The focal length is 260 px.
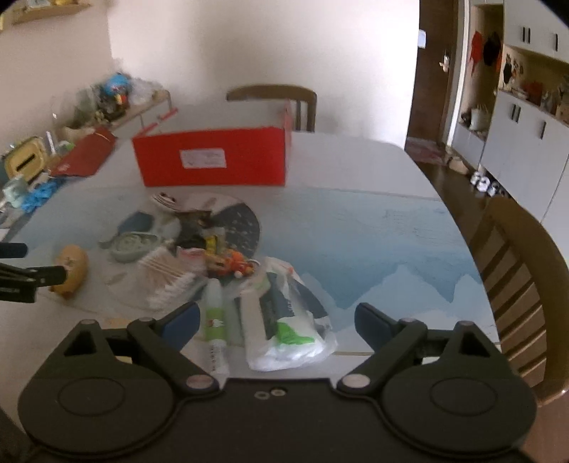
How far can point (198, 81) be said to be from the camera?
1149 mm

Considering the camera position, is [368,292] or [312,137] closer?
[368,292]

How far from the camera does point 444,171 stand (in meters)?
2.17

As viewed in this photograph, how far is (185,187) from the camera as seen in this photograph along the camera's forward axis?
460 millimetres

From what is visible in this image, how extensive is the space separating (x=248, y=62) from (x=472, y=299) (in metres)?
1.31

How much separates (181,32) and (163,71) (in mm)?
239

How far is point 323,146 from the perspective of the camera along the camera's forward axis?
0.58 metres

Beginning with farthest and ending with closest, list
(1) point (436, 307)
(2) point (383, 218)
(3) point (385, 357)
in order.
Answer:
1. (2) point (383, 218)
2. (1) point (436, 307)
3. (3) point (385, 357)

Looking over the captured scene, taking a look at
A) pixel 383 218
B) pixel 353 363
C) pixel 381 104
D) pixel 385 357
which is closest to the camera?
pixel 385 357

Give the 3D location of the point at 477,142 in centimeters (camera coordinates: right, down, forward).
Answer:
(194.7, -97.5, 191.9)

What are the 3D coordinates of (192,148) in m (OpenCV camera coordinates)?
(-0.146, -0.157, 0.407)

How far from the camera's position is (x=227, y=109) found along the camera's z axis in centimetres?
54.9

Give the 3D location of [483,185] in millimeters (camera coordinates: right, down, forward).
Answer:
(1880, -524, 1857)

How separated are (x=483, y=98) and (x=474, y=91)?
0.381 feet

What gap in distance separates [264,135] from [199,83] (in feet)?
3.58

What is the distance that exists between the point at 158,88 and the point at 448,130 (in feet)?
9.49

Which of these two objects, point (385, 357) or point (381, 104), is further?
point (381, 104)

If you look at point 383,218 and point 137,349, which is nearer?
point 137,349

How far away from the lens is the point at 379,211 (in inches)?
15.40

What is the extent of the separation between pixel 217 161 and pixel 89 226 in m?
0.26

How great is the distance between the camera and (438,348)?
7.6 cm

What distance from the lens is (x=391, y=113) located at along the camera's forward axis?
1171 mm

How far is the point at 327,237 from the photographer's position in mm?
350
